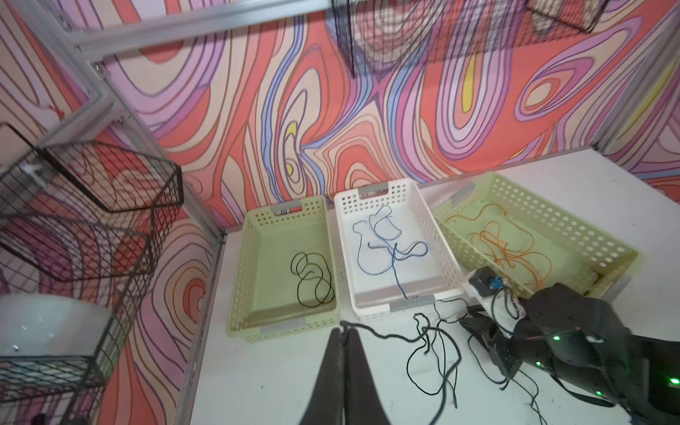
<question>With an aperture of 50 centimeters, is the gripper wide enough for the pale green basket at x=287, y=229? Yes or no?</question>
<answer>Yes.</answer>
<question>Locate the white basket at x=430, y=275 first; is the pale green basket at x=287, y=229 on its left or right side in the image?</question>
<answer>Left.</answer>
